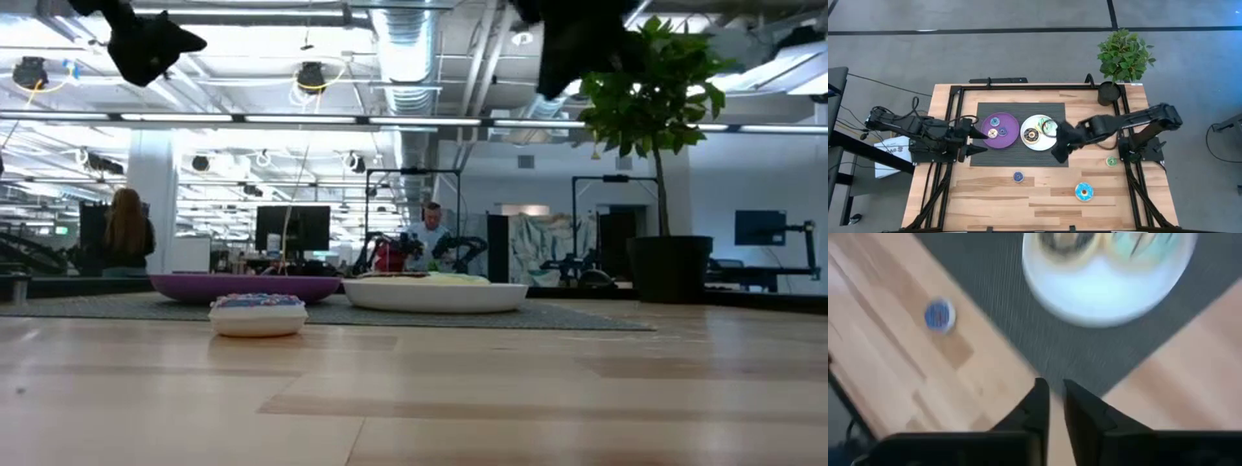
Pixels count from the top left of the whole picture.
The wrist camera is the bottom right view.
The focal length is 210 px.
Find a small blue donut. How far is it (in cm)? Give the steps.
Location: (939, 315)
Edge pixels: (935, 330), (946, 299)
Span in pixels = sqrt((946 - 935)^2 + (330 - 299)^2) = 33 px
True span: about 4.9 cm
Distance from the camera = focal length * true span / span in pixels = 210 * 4.9 / 33 = 31.2 cm
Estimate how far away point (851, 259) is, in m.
0.366
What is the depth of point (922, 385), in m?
0.334
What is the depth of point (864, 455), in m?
0.320
